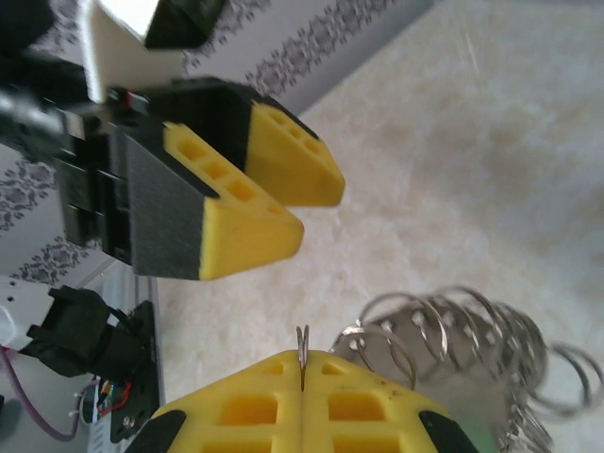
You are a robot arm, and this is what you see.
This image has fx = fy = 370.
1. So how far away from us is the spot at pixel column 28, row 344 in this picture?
Maybe 39.9 centimeters.
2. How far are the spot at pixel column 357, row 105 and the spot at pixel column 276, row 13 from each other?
Approximately 21.3 centimeters.
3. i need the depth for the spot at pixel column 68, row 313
It's 42.3 centimeters away.
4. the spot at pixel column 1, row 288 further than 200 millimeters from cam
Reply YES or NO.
YES
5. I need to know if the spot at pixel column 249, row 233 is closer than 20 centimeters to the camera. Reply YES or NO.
YES
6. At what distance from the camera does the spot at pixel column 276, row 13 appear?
I'd say 62.8 centimeters.
